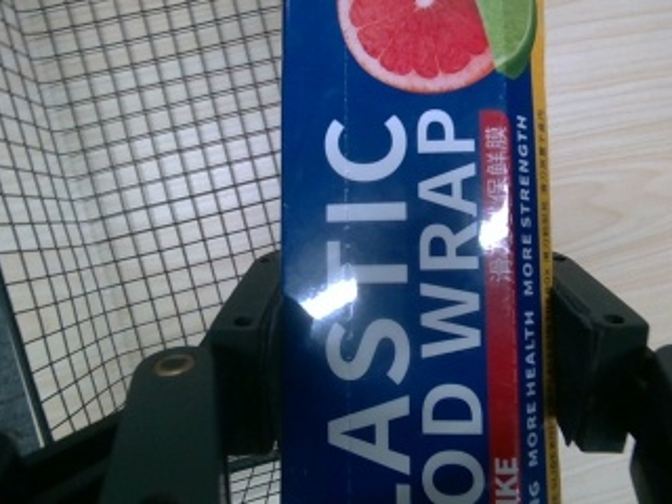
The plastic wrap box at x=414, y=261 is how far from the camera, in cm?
Maybe 7.4 cm.
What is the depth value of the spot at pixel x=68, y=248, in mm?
About 265 mm from the camera.
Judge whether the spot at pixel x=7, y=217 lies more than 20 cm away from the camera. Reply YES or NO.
YES
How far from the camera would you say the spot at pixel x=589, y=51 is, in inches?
10.4 in or so.
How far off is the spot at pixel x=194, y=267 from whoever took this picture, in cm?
The camera is 26.9 cm from the spot at pixel x=194, y=267.
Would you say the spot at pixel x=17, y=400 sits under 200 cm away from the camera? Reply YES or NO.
YES
